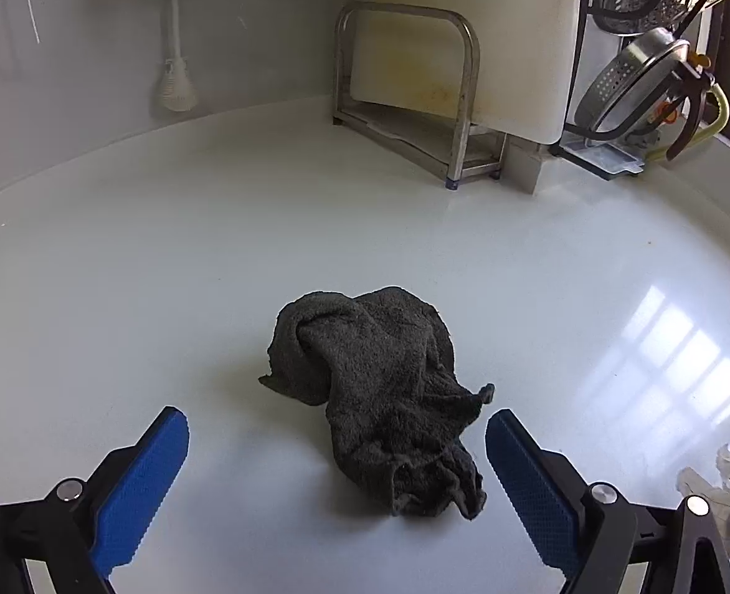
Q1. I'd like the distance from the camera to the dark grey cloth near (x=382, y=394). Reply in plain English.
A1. Looks like 158 mm.

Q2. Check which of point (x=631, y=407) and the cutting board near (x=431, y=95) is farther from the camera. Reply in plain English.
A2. The cutting board near (x=431, y=95) is further away.

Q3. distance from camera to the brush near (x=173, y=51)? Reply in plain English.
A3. Maybe 308 mm.

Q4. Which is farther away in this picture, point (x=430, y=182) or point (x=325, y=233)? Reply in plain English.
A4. Point (x=430, y=182) is farther.

